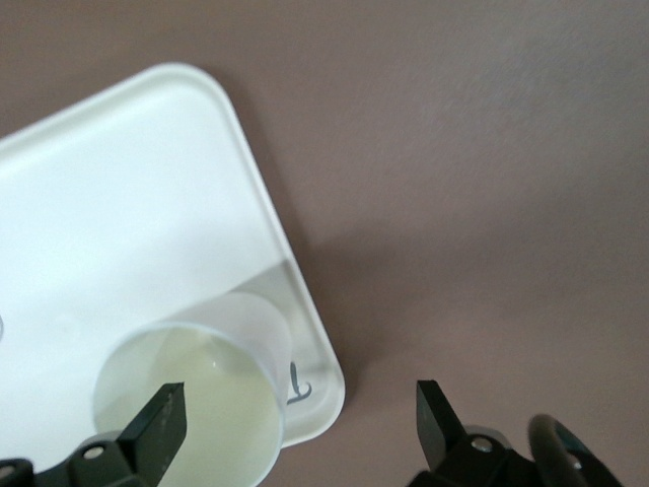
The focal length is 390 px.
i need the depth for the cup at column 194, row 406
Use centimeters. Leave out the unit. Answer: 20.1
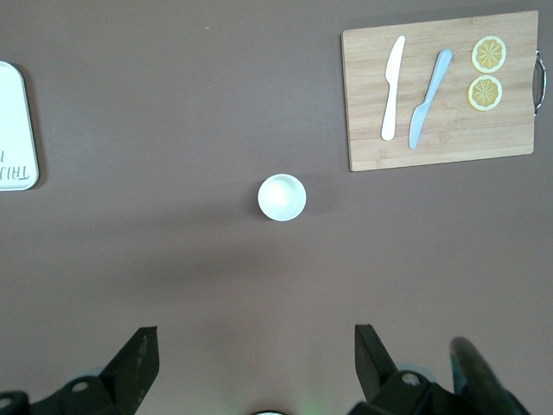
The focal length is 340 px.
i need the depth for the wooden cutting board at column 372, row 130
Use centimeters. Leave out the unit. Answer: 58.3
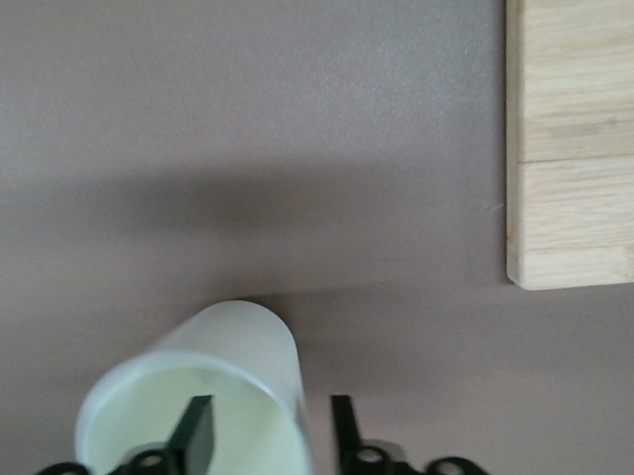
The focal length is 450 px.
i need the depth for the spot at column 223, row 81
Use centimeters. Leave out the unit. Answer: 18.9
